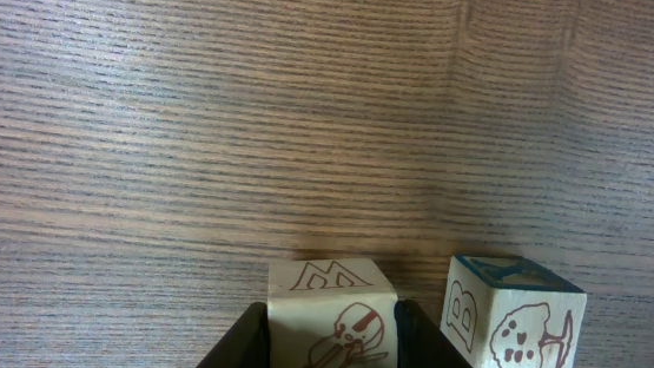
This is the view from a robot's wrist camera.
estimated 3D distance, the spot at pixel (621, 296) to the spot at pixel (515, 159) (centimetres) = 6.9
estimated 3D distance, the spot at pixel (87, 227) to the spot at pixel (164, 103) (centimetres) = 4.8
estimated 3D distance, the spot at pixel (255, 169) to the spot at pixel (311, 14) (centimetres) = 5.2
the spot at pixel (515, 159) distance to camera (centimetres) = 13.0
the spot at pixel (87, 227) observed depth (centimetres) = 12.5
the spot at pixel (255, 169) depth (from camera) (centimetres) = 12.5
